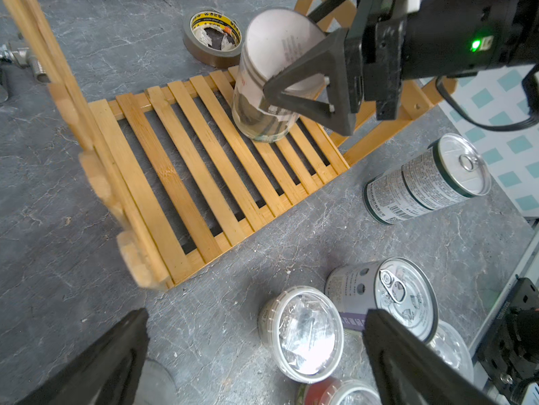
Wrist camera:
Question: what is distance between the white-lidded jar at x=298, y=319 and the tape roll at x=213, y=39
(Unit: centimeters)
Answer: approximately 38.6 cm

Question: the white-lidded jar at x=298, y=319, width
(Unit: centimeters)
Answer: approximately 7.0 cm

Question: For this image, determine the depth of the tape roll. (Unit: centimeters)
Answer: approximately 36.0 cm

